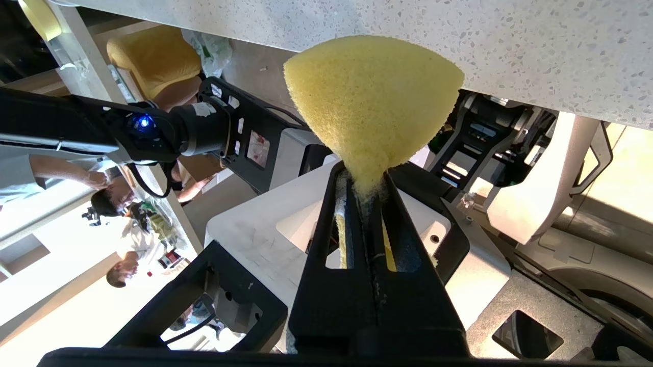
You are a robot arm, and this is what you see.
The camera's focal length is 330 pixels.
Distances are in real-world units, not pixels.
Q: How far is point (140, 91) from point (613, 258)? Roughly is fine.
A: Estimated: 242 centimeters.
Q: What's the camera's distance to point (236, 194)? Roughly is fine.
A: That's 201 centimeters.
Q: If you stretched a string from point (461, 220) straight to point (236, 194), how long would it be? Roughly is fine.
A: roughly 175 centimeters
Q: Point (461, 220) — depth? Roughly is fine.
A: Its depth is about 42 centimeters.
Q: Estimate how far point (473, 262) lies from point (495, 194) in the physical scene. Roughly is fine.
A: The distance is about 72 centimeters.
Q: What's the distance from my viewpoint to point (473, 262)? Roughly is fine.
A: Approximately 39 centimeters.
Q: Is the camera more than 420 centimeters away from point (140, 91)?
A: no
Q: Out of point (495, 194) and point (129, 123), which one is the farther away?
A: Point (495, 194) sits farther back.
